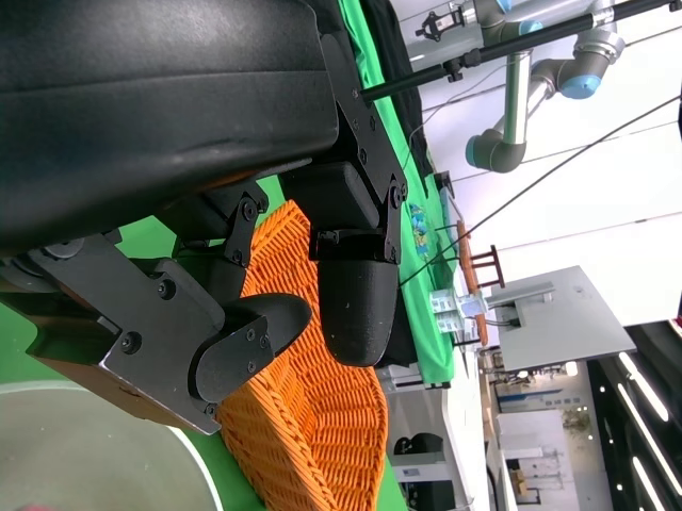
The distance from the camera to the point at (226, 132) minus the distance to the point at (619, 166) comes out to -1.74 meters.
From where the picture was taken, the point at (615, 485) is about 4.64 meters away.
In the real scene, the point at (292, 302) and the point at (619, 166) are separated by 2.12 meters, point to point.
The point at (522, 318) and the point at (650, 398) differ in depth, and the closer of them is the point at (522, 318).
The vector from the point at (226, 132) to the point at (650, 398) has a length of 5.79 meters.
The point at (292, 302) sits 0.13 meters from the camera.
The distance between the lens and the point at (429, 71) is 0.72 meters.
